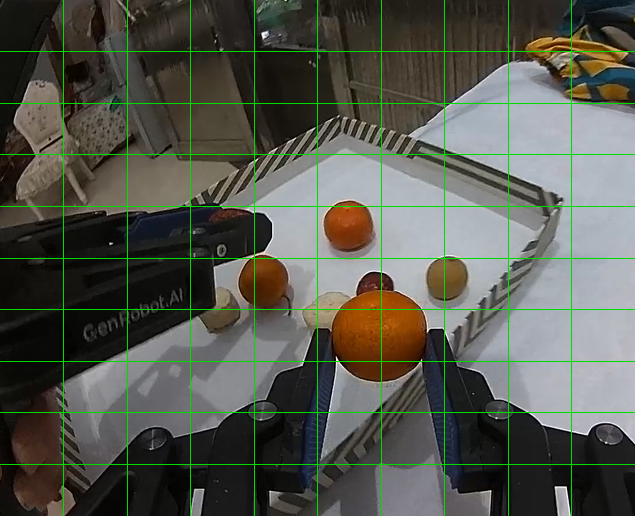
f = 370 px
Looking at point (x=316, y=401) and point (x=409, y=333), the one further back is point (x=409, y=333).
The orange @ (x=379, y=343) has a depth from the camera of 109 mm.
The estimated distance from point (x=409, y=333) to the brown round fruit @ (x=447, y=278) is 98 mm.
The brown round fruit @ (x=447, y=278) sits 197 mm from the camera.
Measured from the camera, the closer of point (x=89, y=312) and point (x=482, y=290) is point (x=89, y=312).
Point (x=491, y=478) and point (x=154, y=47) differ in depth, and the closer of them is point (x=491, y=478).
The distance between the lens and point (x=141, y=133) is 2401 mm.
